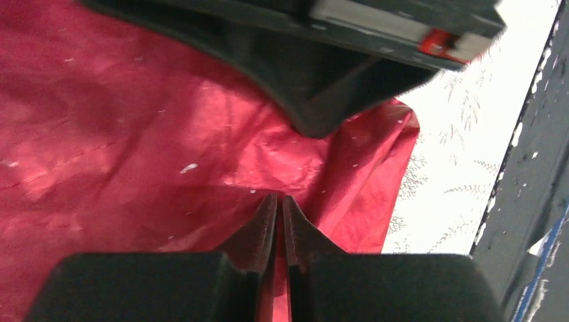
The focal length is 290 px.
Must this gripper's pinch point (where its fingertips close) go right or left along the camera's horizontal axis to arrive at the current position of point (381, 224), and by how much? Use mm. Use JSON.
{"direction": "right", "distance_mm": 59}

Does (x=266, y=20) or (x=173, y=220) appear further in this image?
(x=173, y=220)

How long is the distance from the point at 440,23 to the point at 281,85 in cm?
5.7

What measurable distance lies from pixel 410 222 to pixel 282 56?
14.6 cm

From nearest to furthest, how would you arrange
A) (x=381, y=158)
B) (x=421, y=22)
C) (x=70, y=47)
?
(x=421, y=22) < (x=70, y=47) < (x=381, y=158)

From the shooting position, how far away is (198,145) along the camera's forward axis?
0.14m

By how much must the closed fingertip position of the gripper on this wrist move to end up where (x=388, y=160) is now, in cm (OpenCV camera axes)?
(5.9, -1.8, 1.1)

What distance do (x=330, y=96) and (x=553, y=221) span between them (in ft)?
0.69

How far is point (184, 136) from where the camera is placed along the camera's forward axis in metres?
0.14

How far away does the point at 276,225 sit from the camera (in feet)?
0.36

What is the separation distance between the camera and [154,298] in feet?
0.10

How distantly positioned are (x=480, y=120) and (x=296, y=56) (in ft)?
0.48

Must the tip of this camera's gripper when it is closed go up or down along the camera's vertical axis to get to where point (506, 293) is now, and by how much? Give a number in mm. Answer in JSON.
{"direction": "down", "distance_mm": 84}

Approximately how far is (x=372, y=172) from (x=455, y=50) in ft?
0.28

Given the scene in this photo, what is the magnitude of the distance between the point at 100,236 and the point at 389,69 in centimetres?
15.0

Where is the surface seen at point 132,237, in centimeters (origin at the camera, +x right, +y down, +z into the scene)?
(-7.6, 3.9, 14.2)

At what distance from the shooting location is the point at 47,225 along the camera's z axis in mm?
137

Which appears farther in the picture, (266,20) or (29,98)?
(29,98)

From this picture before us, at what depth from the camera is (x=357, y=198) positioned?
16.3cm

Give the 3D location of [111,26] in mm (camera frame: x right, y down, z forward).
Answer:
(-73, -55, 121)

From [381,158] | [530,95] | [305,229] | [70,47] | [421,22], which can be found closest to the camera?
[421,22]

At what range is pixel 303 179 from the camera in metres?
0.16

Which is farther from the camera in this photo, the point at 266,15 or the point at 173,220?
the point at 173,220

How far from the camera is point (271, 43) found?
0.297 feet

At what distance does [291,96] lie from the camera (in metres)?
0.12

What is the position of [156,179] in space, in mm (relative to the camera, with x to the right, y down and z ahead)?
(-63, 10, 140)

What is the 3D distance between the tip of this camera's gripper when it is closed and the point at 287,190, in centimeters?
0.8
